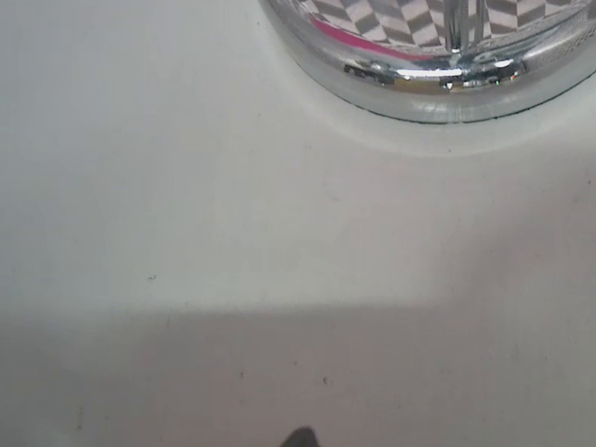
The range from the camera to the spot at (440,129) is 15.6 cm.
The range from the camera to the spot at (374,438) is 14.1 cm.
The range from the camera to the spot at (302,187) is 17.2 cm.
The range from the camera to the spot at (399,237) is 15.3 cm.
